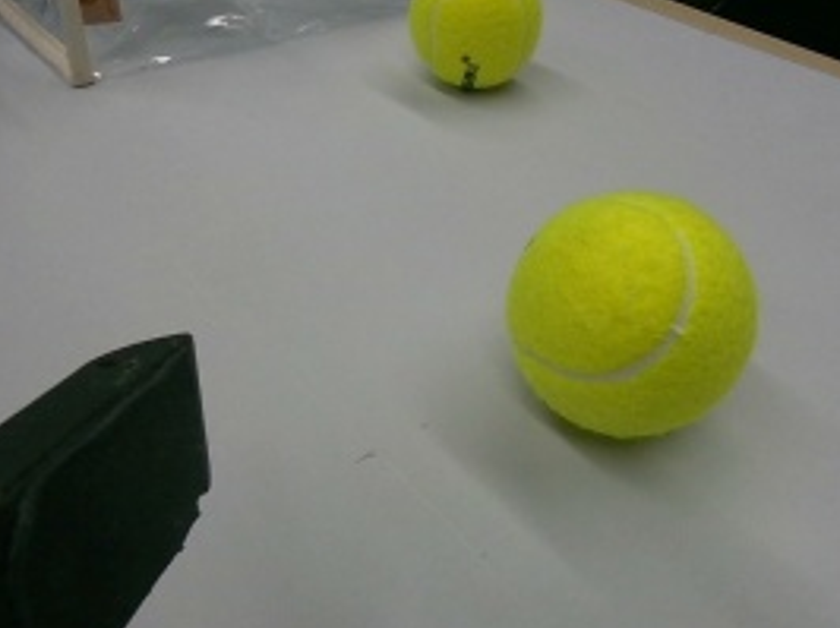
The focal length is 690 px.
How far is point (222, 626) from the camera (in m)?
0.152
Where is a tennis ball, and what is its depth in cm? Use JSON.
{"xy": [630, 288], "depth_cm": 15.7}
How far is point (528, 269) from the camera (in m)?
0.176
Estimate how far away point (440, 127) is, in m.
0.330
